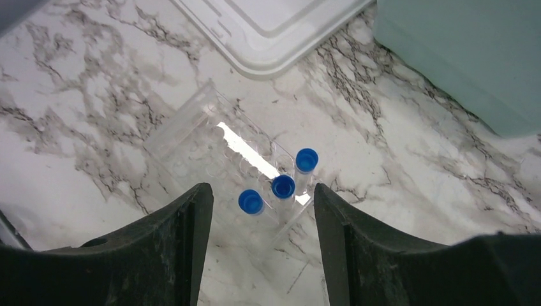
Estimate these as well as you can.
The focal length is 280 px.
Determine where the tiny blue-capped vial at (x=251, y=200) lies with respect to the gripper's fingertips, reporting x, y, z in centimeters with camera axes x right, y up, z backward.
[-0.6, -0.7, -0.5]
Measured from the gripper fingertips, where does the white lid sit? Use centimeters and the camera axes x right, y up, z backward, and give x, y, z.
[-0.3, 13.6, -11.8]
